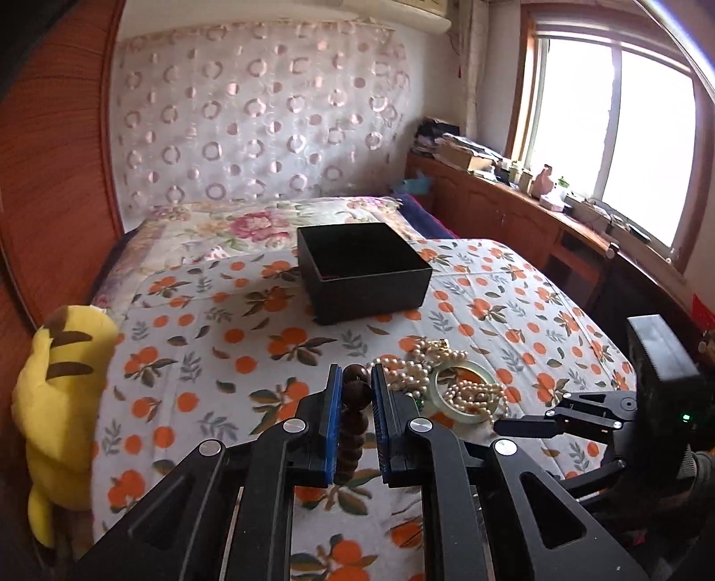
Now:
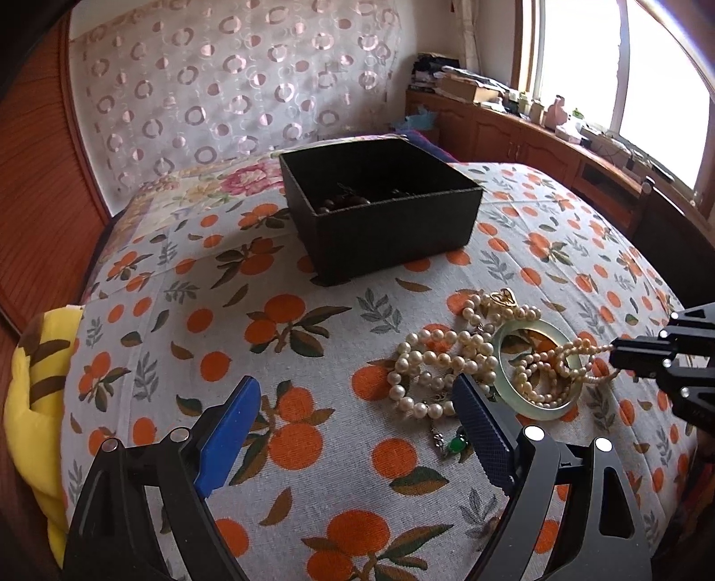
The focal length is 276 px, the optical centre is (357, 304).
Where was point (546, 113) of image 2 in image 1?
[533, 182]
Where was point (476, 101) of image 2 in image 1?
[470, 169]
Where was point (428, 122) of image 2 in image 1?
[424, 187]
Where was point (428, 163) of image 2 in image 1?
[401, 247]
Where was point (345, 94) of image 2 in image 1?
[351, 152]
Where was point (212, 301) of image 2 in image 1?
[243, 325]
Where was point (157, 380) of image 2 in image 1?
[201, 370]
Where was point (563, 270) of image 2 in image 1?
[496, 326]
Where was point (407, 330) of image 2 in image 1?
[371, 357]
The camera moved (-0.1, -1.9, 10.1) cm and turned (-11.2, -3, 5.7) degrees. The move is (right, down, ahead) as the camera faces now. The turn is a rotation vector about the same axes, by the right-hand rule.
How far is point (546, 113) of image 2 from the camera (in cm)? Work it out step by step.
Match in image 1: (533, 182)
Lens distortion: too large to triangulate
Estimated depth: about 100.3 cm
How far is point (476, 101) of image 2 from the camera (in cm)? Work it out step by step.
Match in image 1: (470, 169)
Lens distortion: too large to triangulate
Estimated depth: about 123.2 cm
